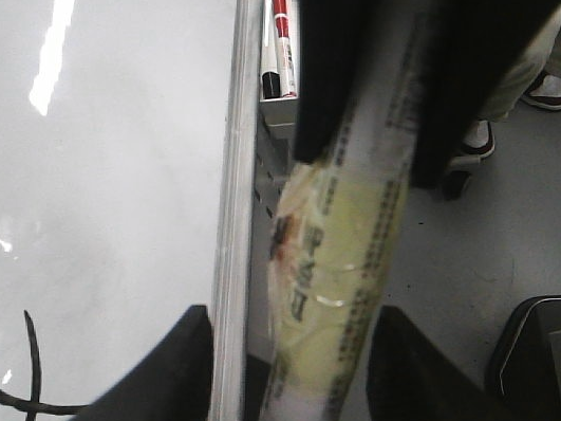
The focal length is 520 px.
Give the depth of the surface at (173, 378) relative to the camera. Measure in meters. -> About 0.083 m.
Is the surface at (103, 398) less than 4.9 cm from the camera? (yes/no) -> No
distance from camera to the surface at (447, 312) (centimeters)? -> It's about 104.9 cm away.
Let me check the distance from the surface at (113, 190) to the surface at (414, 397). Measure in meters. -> Roughly 0.199 m in a straight line.
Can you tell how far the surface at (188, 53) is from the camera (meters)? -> I'd say 0.306 m.
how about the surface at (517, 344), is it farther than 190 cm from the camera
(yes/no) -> No
